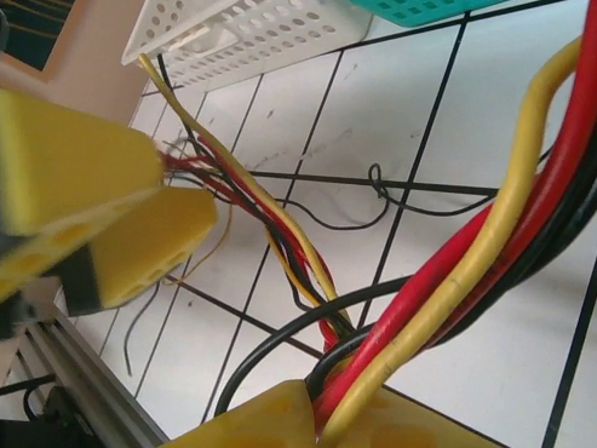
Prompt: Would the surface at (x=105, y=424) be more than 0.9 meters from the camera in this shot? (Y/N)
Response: N

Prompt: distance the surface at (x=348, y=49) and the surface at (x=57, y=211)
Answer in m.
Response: 0.277 meters

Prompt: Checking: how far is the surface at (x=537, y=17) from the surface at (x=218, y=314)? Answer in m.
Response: 0.261 meters

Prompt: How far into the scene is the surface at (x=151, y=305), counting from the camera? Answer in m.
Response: 0.418 meters

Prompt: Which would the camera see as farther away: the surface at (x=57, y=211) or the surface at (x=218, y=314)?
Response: the surface at (x=218, y=314)

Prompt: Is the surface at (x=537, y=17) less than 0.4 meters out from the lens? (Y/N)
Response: Y

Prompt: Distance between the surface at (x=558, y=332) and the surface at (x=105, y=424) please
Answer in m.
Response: 0.363 meters

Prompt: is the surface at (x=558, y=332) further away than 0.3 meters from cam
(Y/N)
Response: N

